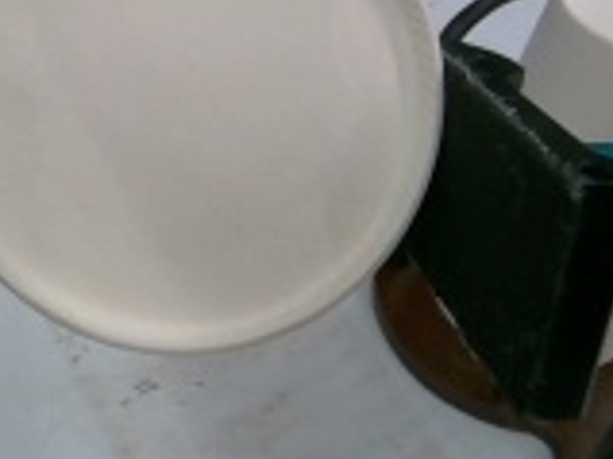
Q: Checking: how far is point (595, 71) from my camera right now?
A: around 24.8 cm
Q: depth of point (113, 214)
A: around 9.4 cm
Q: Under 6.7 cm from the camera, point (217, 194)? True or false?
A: false
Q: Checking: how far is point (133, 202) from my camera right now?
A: around 9.4 cm
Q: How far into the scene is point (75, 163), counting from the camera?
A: around 9.3 cm
